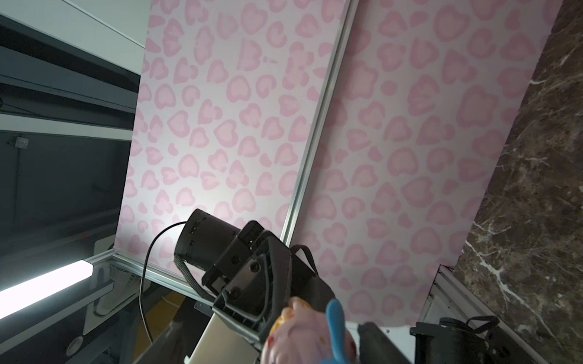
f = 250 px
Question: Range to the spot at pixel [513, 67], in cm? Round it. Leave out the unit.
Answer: 60

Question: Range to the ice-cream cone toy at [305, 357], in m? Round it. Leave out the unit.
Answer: 0.08

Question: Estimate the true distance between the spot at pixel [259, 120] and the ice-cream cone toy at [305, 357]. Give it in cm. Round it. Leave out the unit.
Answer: 65

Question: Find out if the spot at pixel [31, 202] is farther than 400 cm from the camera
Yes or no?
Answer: no

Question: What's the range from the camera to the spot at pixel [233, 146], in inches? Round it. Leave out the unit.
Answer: 28

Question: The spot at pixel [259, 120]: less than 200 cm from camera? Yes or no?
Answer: yes

